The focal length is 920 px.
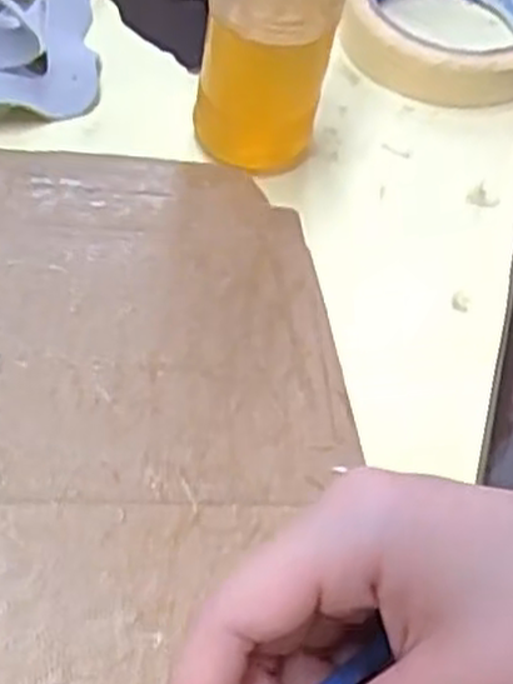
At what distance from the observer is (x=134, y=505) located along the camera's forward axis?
279 mm

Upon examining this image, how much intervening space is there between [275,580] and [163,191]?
20.4 cm

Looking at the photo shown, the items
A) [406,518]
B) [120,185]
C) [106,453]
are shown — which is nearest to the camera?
[406,518]

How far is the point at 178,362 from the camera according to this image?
316mm

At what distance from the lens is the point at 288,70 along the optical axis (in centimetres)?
36.0

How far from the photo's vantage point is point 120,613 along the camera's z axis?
0.834ft

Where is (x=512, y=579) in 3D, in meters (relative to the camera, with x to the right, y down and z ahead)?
(0.053, 0.050, 0.198)

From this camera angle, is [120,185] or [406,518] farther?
[120,185]

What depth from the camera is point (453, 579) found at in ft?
0.654

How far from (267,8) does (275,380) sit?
0.443 feet

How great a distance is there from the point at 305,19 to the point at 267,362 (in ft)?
0.407

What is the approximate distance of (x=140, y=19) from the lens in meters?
0.446

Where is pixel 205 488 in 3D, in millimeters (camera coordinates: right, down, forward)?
(-16, 47, 290)

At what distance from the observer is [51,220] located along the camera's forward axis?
34.2 cm

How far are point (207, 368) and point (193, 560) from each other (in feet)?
0.240

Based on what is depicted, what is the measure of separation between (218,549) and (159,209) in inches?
5.74

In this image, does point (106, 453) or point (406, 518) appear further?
point (106, 453)

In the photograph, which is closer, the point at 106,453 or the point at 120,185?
the point at 106,453

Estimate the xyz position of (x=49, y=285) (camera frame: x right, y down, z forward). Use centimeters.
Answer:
(-7.4, -2.0, 32.4)

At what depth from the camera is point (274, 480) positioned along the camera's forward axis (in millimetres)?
299

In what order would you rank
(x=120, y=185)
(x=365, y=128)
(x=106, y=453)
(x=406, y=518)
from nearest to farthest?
1. (x=406, y=518)
2. (x=106, y=453)
3. (x=120, y=185)
4. (x=365, y=128)

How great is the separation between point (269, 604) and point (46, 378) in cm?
12.8

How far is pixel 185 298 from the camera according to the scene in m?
0.336
